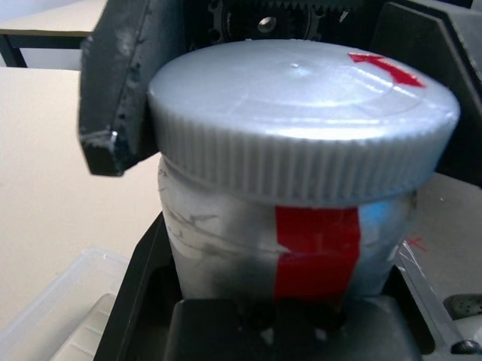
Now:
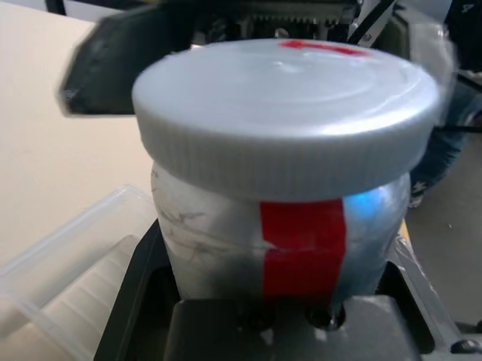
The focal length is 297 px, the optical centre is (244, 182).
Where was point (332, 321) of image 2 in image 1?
on the gripper
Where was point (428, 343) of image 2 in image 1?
on the gripper
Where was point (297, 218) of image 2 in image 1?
moved
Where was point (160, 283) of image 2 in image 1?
on the gripper
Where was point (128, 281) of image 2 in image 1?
on the gripper
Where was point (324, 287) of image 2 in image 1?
on the gripper
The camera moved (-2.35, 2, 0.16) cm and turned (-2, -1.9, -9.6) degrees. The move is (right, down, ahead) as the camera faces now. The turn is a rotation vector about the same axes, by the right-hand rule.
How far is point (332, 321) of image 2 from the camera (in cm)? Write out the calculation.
In image 1: it moves with the camera, so can't triangulate
Depth ≈ 5.9 cm
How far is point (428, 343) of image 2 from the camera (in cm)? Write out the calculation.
In image 1: it moves with the camera, so can't triangulate
Depth ≈ 6.6 cm
